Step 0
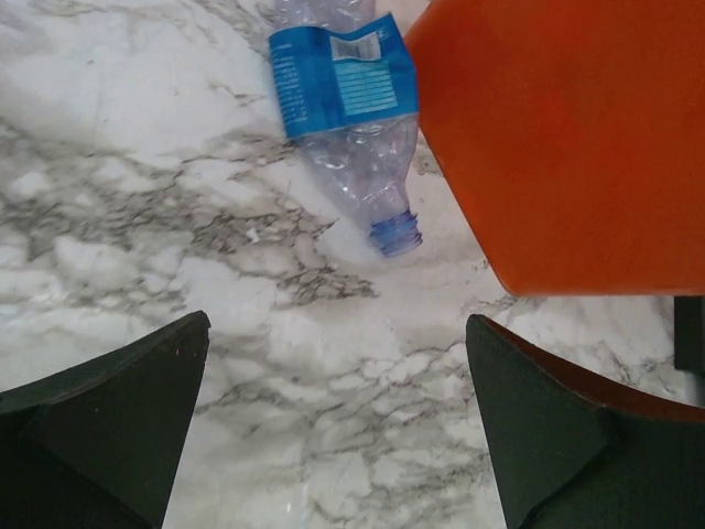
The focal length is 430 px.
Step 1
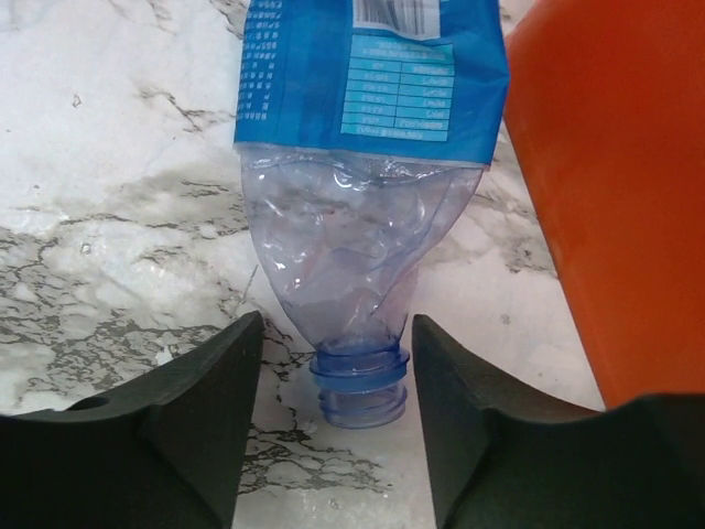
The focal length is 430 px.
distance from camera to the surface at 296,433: 15.5 centimetres.
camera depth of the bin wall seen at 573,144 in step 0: 24.0 centimetres.
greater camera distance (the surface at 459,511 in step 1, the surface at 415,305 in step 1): The surface at 415,305 in step 1.
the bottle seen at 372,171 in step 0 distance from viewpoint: 29.3 centimetres.
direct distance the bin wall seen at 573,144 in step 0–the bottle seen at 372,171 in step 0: 12.2 centimetres.
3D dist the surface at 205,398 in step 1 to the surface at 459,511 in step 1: 5.7 centimetres.
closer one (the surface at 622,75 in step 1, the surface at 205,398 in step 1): The surface at 205,398 in step 1.
